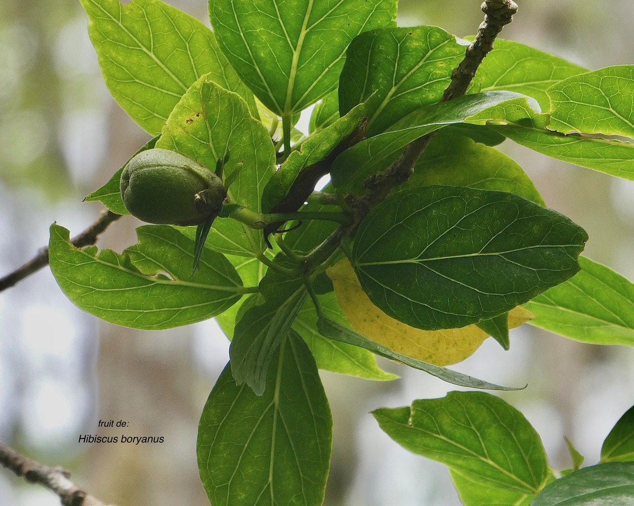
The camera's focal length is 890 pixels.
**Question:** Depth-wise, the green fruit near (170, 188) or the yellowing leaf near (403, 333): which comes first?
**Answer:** green fruit

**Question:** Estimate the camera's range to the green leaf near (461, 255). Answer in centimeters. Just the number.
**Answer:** 22.8

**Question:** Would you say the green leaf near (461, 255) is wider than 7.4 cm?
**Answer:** No

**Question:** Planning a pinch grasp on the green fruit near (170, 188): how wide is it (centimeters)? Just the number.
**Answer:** 1.7

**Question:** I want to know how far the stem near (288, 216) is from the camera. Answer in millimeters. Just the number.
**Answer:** 239

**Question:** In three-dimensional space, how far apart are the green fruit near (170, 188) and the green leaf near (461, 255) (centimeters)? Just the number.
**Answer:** 7.5

